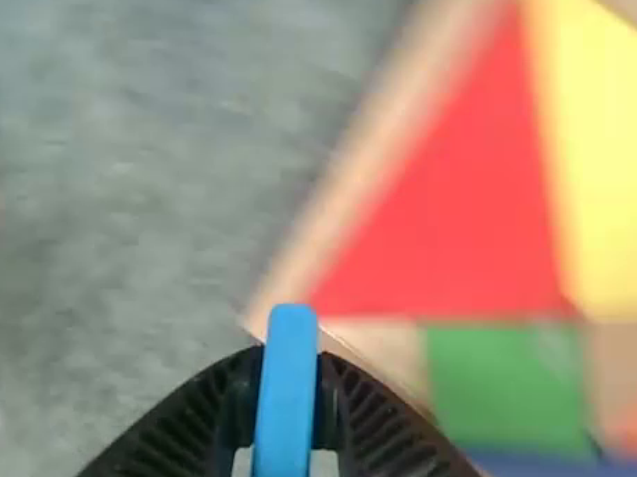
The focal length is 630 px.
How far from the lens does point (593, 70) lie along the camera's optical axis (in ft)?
0.416

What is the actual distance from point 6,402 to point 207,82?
0.151 meters

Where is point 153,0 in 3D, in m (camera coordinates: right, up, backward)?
(-0.038, 0.055, -0.148)

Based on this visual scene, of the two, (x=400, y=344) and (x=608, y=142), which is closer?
(x=608, y=142)

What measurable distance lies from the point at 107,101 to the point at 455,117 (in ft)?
0.288

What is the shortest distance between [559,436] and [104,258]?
0.138 meters

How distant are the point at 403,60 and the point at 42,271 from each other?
0.129 metres

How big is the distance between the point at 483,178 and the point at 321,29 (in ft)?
0.160

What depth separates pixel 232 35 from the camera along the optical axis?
0.147m

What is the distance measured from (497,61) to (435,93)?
0.014 meters

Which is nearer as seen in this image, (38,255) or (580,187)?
(580,187)

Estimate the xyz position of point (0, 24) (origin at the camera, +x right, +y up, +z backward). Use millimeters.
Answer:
(-80, 54, -160)

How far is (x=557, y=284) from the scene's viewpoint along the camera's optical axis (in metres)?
0.148

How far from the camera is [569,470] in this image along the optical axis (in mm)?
173

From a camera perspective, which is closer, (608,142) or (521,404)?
(608,142)

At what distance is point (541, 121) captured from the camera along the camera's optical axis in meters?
0.133

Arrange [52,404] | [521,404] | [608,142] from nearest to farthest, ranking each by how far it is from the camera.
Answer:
[608,142], [521,404], [52,404]

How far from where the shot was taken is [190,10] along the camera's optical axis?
14.7 cm

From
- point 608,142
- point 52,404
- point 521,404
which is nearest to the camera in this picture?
point 608,142

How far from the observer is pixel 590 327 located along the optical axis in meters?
0.152

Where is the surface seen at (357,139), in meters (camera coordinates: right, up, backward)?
(0.009, 0.023, -0.146)

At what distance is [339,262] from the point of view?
0.524 feet

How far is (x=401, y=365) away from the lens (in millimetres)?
169
